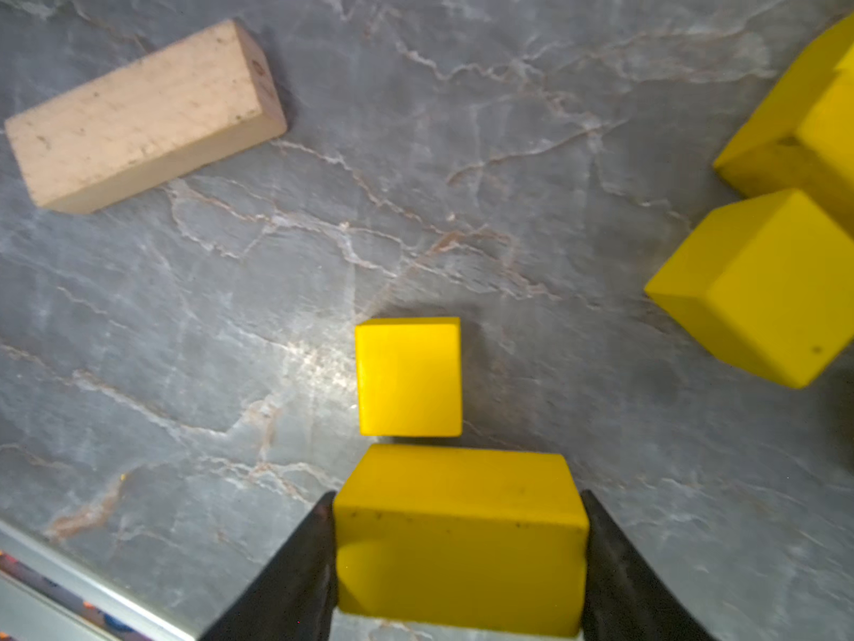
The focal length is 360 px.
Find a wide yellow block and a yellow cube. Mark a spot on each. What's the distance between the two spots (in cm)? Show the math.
Wide yellow block: at (461, 528), depth ≈ 8.2 cm
Yellow cube: at (408, 350), depth ≈ 9.9 cm
Offset across the image ≈ 3.9 cm
Depth offset = 9.9 − 8.2 = 1.7 cm
Distance = √(offset across the image² + depth offset²) = √(3.9² + 1.7²) = 4.3 cm
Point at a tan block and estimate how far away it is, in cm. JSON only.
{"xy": [191, 105], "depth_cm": 9.8}
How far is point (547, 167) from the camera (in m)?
0.106
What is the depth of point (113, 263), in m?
0.119
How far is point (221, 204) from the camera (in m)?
0.114
